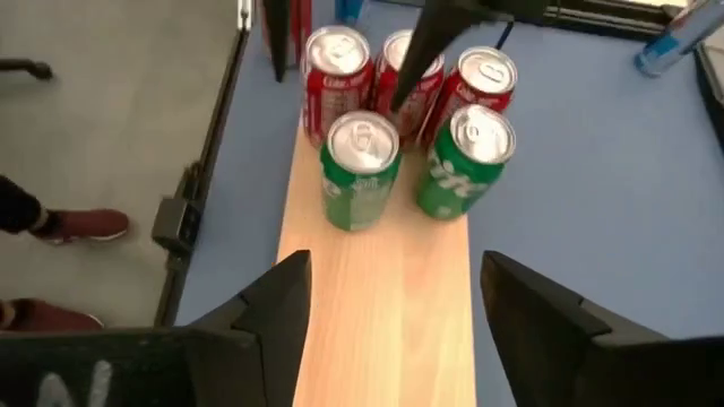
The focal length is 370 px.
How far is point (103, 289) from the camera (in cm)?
110.9
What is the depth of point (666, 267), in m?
0.465
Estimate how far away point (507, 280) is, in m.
0.088
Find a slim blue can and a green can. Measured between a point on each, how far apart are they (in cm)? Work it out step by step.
Slim blue can: pixel (697, 22), depth ~ 51.6 cm
Green can: pixel (360, 156), depth ~ 27.5 cm
Difference across the image ~ 52.1 cm
Depth difference = 51.6 - 27.5 = 24.1 cm
Distance = sqrt(difference across the image**2 + depth difference**2) = sqrt(52.1**2 + 24.1**2) = 57.4 cm
